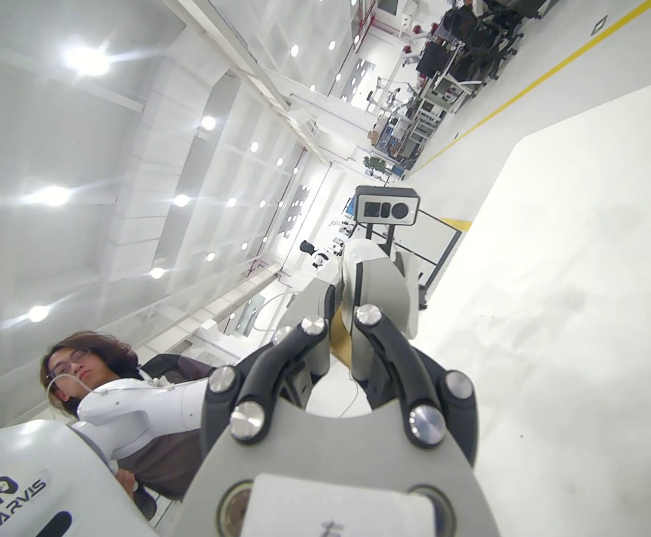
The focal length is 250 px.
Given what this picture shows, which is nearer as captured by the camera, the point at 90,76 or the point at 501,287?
the point at 501,287

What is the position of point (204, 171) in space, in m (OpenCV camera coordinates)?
(-1.976, -1.369, 4.009)

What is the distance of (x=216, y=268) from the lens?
215.23 inches

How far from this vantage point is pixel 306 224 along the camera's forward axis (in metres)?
6.726

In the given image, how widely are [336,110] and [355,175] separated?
1.760 meters

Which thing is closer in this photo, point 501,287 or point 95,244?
point 501,287

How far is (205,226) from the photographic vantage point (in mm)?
4658

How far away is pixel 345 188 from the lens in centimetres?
643.2

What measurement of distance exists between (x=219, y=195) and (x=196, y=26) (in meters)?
2.552

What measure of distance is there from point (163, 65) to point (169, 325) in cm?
430.9

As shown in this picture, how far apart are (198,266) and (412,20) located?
6959 millimetres

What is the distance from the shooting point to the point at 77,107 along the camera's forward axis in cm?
208.2

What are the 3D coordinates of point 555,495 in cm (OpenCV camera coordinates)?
(19.0, 19.9, 16.7)

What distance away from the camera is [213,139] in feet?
12.846

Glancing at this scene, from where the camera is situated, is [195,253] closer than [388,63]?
Yes

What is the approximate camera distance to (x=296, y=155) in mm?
6440

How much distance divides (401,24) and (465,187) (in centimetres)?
529.6

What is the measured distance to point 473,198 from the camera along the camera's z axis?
227.5 centimetres

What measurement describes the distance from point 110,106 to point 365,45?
5928mm

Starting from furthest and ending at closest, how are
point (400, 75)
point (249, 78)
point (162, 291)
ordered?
point (400, 75)
point (162, 291)
point (249, 78)

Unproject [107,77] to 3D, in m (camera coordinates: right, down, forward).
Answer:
(-2.105, -1.711, 2.176)

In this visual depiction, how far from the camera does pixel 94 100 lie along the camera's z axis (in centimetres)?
219.3

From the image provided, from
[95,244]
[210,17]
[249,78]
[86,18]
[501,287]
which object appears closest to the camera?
[501,287]
